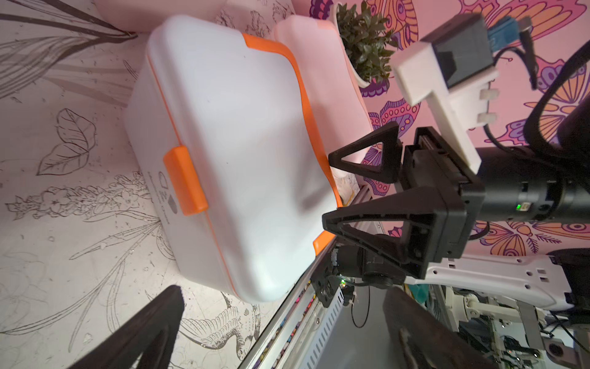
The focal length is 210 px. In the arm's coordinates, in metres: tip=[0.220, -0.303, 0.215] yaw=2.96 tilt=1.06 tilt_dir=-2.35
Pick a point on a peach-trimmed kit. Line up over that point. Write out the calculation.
Peach-trimmed kit: pixel (312, 73)
Going straight down, the gripper lands at: (154, 275)
Error right in the image ~ 0.093 m
Error up in the image ~ 0.224 m
Image right, in the arm's axes = (cos(yaw), sin(yaw)) = (cos(2.96), sin(2.96)) = (-0.984, 0.181)
Image up, in the arm's axes = (-sin(yaw), cos(yaw)) = (-0.181, -0.984)
Move = error right * image right + error up * image up = 0.093 * (-0.984, 0.181) + 0.224 * (-0.181, -0.984) = (-0.132, -0.204) m
Goal = tip + move = (0.220, -0.303) + (-0.132, -0.204) = (0.088, -0.507) m
Distance to move = sqrt((-0.132)**2 + (-0.204)**2) = 0.243 m
Lined up to begin with (within 0.02 m)? 0.243 >= 0.02, so no
